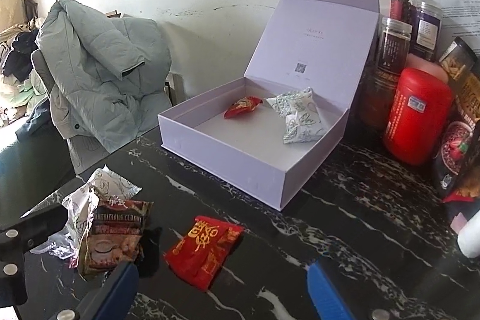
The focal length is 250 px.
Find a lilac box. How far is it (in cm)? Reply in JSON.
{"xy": [320, 33], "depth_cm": 39.1}
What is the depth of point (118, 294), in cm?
9.1
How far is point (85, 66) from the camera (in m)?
0.678
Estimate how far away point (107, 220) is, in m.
0.234
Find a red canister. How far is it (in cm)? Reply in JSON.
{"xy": [423, 101], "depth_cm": 27.8}
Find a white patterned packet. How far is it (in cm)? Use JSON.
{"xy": [297, 106], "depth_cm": 36.9}
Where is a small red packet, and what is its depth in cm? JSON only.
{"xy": [195, 258], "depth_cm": 23.9}
